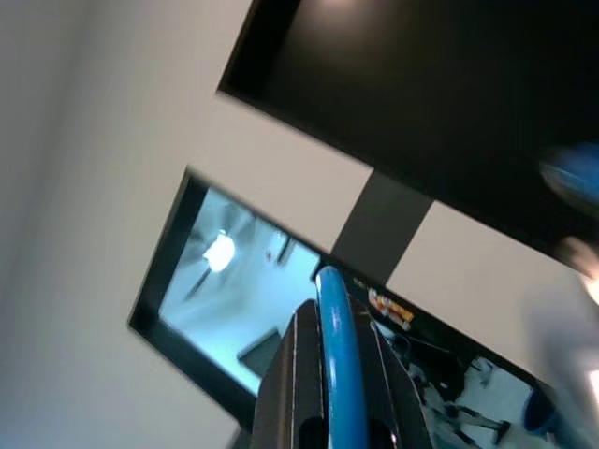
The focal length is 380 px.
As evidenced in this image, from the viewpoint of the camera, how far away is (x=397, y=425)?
2.73 inches

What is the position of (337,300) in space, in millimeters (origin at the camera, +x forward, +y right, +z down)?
(87, 8, 18)

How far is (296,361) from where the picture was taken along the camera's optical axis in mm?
81

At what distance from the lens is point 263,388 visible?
0.259 ft

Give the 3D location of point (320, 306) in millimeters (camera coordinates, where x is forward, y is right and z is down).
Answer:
(88, 4, 19)

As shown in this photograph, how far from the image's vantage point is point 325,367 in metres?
0.075

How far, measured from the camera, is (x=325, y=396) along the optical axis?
0.072 metres

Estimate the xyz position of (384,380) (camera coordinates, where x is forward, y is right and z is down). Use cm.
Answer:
(7.7, 1.6, 3.2)

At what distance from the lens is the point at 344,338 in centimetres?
7.8

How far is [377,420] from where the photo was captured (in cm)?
6.9

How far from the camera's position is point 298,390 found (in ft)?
0.242

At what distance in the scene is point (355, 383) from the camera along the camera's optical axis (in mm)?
69
